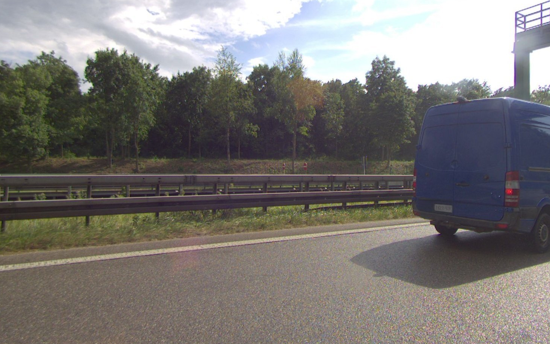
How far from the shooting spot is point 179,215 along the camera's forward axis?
8.10 metres

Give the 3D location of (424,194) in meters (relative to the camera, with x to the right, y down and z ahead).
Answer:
(2.72, 0.40, 6.85)

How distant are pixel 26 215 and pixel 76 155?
179 feet

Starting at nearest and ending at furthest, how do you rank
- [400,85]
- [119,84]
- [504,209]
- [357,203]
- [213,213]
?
[504,209] → [213,213] → [357,203] → [119,84] → [400,85]

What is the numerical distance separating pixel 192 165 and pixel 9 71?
80.3 ft

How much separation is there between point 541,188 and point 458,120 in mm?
1966

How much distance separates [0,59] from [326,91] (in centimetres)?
5333

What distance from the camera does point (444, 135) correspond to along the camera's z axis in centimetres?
657

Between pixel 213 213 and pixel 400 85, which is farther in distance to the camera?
pixel 400 85

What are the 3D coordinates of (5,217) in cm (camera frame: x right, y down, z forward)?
(-448, 73, 607)

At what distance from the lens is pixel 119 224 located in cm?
700

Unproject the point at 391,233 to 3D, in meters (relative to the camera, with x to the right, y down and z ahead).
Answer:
(2.36, 1.20, 7.68)

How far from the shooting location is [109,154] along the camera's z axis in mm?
51410

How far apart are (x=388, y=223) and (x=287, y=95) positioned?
4432 cm

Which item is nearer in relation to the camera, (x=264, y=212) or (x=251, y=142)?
(x=264, y=212)

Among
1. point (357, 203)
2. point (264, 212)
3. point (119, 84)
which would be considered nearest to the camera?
point (264, 212)

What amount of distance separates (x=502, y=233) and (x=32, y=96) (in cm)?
4688

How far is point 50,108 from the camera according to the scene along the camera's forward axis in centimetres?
4676

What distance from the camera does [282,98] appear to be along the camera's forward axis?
164 ft

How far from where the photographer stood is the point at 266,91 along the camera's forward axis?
2617 inches

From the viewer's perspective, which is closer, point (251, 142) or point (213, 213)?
point (213, 213)

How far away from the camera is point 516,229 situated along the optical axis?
6.14m

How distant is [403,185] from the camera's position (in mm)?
7243
